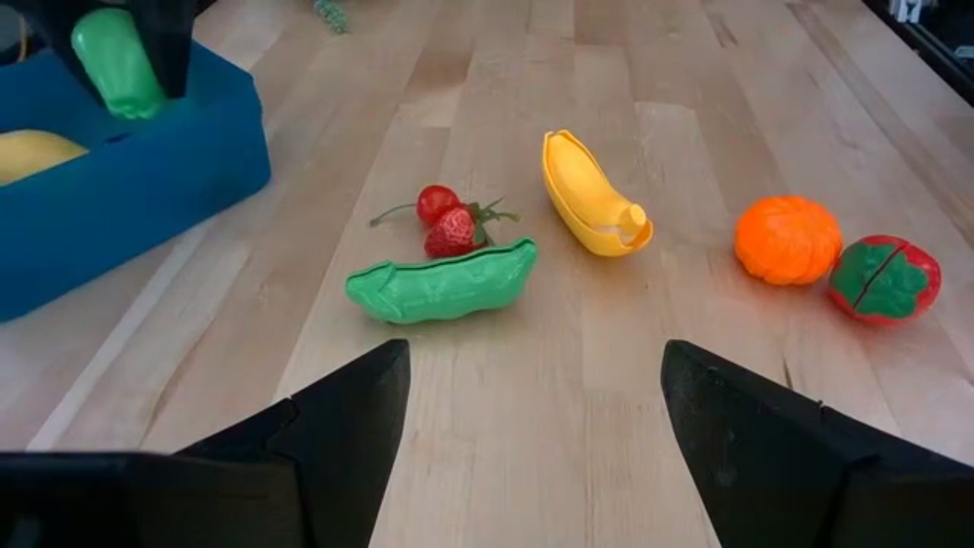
If I want to set a napkin beside the pea pod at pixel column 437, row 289 on the side away from the orange pumpkin, which side of the pea pod is that in the image, left or right? Answer: left
If a tag for the gripper must sit beside it facing the orange pumpkin, should it go on the gripper's right or left side? Answer: right
